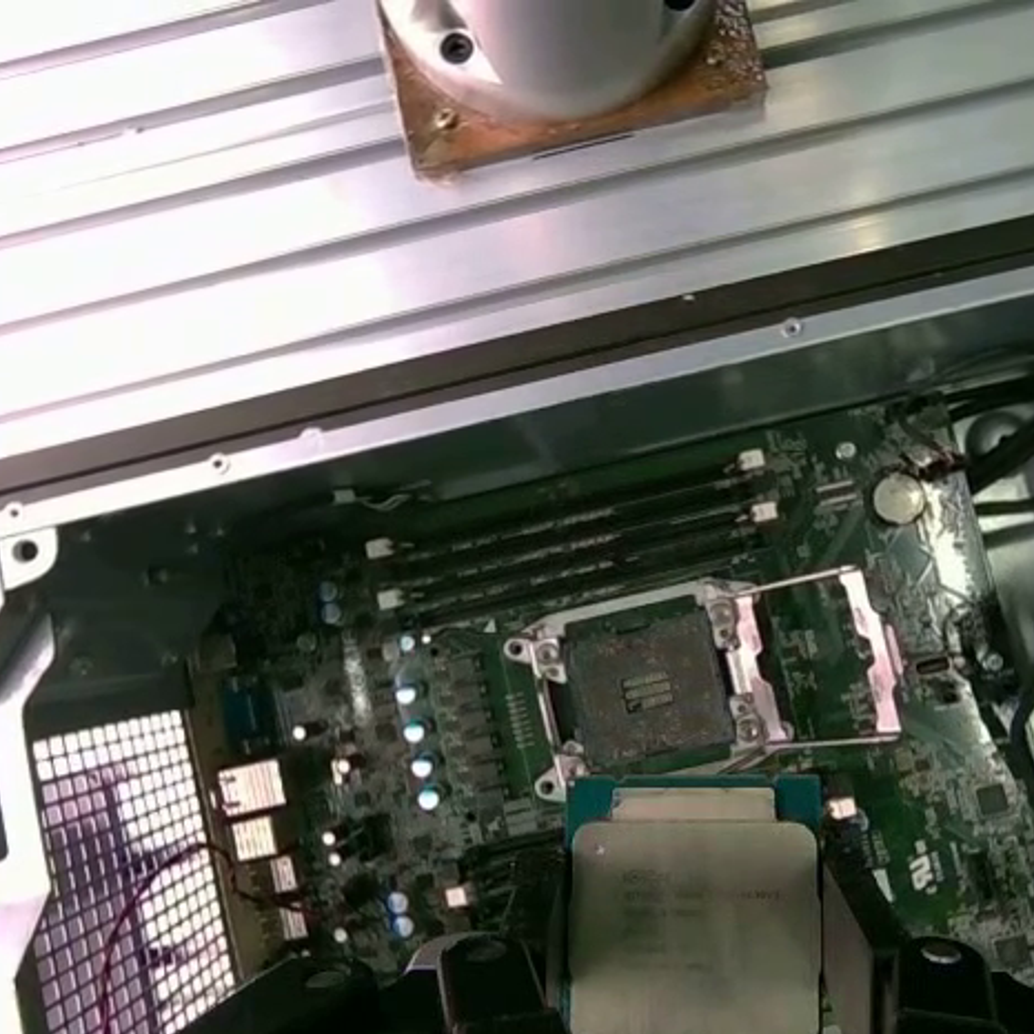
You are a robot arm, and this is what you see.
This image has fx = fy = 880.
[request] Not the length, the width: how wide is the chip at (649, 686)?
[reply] around 6.0 centimeters
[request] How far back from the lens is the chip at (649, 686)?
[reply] around 34.4 centimeters
